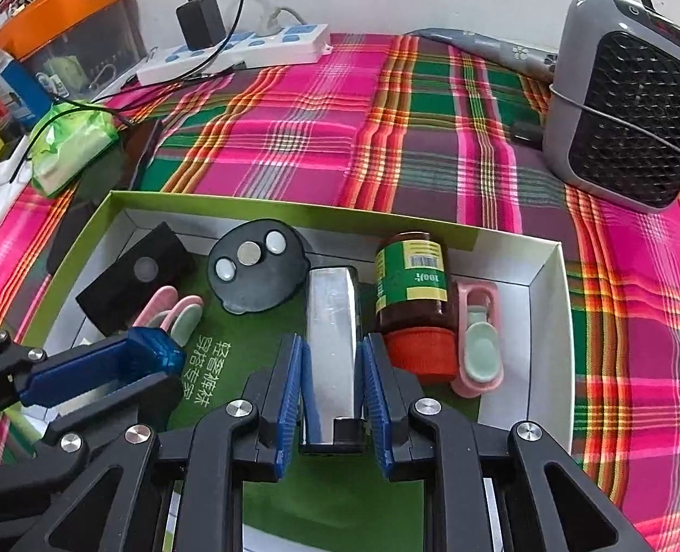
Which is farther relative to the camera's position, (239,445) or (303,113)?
(303,113)

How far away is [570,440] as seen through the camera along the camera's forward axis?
0.079 meters

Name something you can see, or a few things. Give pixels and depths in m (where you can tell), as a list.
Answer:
- charger [201,22]: 0.279 m
- red cap [422,355]: 0.108 m
- grey fan heater [631,101]
- green tissue pack [68,143]: 0.199 m
- shallow green-rimmed box [276,209]: 0.143 m
- small translucent blue case [156,348]: 0.107 m

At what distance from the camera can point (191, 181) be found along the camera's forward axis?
20.7cm

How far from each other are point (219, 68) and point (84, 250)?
274 millimetres

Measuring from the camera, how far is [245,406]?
0.078m

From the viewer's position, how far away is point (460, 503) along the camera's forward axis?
0.164 feet

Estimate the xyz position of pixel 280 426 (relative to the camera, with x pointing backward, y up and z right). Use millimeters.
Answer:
(-74, -36, -14)

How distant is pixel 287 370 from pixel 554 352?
9.7cm

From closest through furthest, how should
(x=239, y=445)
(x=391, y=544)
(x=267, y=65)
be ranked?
(x=239, y=445), (x=391, y=544), (x=267, y=65)

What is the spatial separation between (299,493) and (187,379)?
6.9 cm

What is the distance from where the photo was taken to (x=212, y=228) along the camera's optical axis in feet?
0.542

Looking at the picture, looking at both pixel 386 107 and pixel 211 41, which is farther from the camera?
pixel 211 41

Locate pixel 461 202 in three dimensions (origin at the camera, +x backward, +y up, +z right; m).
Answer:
(-0.178, 0.041, 0.069)

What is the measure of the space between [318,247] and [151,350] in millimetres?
86

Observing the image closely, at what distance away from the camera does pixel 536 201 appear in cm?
17.3

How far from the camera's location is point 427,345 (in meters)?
0.109

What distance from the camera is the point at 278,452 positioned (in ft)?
0.231
